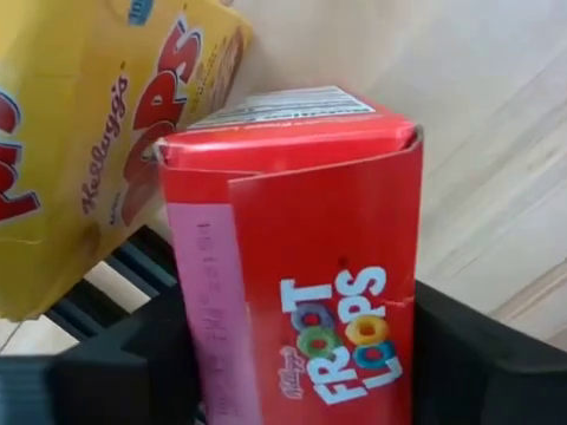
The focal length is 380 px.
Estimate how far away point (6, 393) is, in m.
0.035
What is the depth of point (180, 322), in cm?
6.9
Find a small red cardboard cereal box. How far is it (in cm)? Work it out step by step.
Location: (292, 253)
Opposite edges: (176, 256), (416, 256)
Size in pixels = 416 − 176 = 240 px
Real size ≈ 4.1 cm
Depth = focal length × real size / size in pixels = 380 × 4.1 / 240 = 6.5 cm
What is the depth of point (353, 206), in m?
0.061
